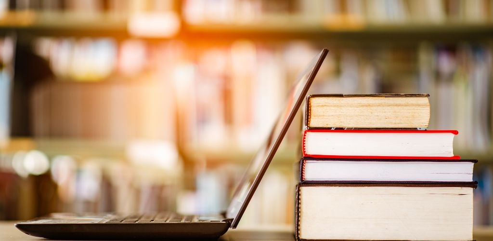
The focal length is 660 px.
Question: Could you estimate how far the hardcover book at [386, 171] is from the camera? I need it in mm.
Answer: 711 mm or so.

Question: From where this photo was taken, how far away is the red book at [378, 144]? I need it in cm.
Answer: About 71.9 cm.

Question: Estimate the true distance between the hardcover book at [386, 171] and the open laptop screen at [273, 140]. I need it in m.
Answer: roughly 0.142 m

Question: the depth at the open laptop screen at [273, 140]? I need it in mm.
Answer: 782 mm or so.

